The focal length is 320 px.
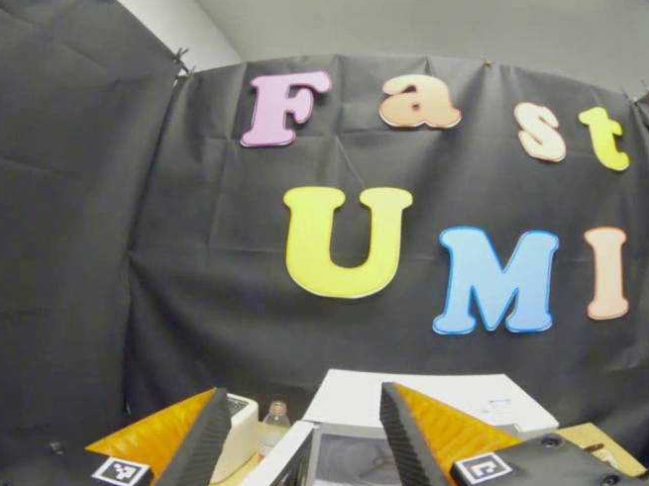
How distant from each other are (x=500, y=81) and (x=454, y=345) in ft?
3.32

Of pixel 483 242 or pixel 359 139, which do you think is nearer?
pixel 483 242

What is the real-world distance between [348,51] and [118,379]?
2951 millimetres

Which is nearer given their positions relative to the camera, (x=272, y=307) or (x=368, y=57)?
(x=272, y=307)

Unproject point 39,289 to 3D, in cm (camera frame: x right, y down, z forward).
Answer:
(-70.8, 13.0, 54.3)

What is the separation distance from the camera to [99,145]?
2.408 feet

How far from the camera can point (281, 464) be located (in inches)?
11.81

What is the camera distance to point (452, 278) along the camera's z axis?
79.4 centimetres

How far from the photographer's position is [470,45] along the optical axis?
72.34 inches

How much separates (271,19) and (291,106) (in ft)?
5.79

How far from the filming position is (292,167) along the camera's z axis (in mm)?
929

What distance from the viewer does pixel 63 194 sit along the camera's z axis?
62.4 cm

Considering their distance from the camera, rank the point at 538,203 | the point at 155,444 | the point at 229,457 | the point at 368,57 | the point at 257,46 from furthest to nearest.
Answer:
the point at 257,46, the point at 368,57, the point at 538,203, the point at 229,457, the point at 155,444

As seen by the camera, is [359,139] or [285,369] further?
[359,139]

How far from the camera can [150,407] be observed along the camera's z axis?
0.82 meters

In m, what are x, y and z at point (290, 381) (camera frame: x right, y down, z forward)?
(-0.087, 0.430, 0.787)

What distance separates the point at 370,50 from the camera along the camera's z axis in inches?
87.26

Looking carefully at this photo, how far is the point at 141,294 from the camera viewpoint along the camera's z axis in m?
0.88

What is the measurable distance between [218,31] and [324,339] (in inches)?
107.12

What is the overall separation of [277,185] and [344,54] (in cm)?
66.9

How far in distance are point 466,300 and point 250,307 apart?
59.0 centimetres

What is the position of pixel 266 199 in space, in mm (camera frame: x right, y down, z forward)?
(-171, -146, 912)

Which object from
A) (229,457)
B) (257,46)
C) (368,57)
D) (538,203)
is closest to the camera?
(229,457)
